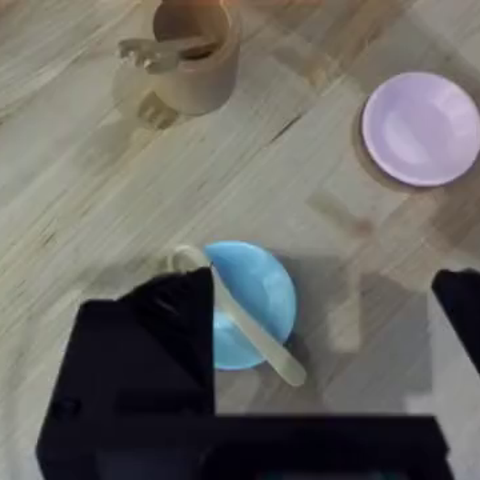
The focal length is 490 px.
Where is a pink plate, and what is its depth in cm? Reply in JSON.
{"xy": [420, 130], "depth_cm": 32.8}
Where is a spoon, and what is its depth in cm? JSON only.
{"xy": [243, 324], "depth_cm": 28.9}
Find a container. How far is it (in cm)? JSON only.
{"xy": [198, 67], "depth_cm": 27.6}
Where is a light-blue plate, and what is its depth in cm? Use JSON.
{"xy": [251, 288], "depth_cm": 30.6}
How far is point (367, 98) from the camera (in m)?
0.337
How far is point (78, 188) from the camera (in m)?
0.321
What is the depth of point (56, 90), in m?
0.333
